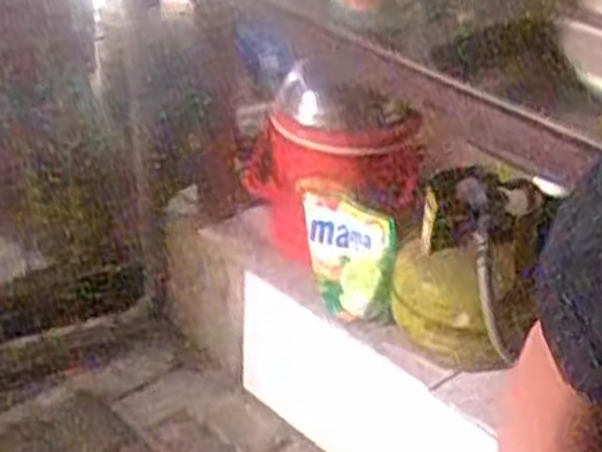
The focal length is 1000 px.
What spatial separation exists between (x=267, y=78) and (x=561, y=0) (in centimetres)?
80.7

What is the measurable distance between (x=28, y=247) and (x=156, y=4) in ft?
1.952

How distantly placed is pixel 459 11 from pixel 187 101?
662 millimetres

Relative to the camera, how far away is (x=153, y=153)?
90.11 inches

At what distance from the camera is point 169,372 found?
1.995 metres

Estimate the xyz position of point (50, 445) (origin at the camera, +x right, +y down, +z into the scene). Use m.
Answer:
(-0.478, 0.421, 1.931)

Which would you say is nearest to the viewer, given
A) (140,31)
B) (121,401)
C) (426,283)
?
(426,283)

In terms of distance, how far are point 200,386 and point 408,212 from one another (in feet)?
1.911

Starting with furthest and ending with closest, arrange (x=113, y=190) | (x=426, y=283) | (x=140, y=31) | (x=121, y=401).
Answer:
(x=113, y=190) → (x=121, y=401) → (x=140, y=31) → (x=426, y=283)

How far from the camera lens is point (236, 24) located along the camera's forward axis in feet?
6.108

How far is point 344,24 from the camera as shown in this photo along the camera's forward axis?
1.571 m

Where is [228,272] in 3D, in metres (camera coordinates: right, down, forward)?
(-0.139, 0.089, 1.933)

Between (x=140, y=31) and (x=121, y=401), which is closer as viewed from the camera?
(x=140, y=31)

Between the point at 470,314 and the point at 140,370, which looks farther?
the point at 140,370

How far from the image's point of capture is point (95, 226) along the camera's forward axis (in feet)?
6.984

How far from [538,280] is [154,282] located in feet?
2.806

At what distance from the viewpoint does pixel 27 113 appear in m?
1.801

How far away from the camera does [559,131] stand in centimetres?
161.9

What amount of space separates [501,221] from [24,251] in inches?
41.64

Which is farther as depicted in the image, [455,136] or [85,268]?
[85,268]

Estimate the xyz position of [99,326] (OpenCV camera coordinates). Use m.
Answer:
(-0.405, 0.203, 2.034)

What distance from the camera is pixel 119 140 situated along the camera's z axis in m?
2.197

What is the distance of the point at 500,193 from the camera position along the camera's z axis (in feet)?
5.165
